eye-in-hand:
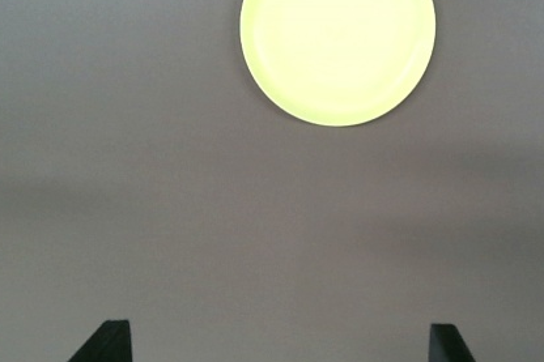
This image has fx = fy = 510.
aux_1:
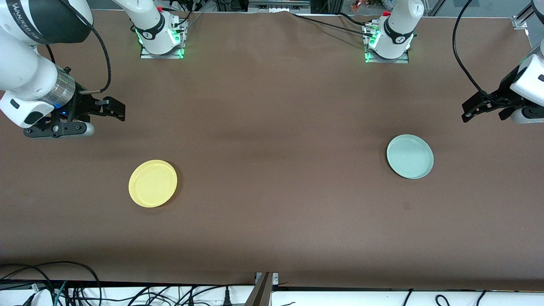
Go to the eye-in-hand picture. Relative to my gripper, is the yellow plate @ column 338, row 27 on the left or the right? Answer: right
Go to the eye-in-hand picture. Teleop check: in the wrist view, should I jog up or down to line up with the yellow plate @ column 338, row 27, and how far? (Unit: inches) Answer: up 5.6
